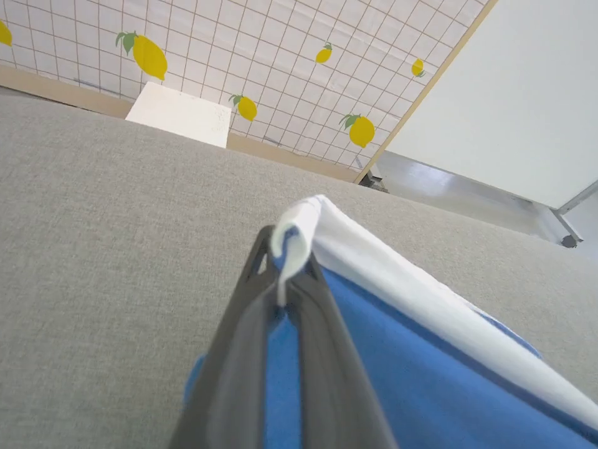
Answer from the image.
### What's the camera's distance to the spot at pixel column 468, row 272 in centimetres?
about 37.8 cm

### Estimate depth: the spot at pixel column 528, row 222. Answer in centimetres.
about 148.2 cm

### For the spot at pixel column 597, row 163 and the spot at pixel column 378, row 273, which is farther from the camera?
the spot at pixel column 597, row 163

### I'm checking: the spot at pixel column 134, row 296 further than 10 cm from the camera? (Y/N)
Y

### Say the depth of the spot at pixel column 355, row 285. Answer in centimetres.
about 12.8 cm

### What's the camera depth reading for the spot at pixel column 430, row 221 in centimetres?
about 42.8 cm

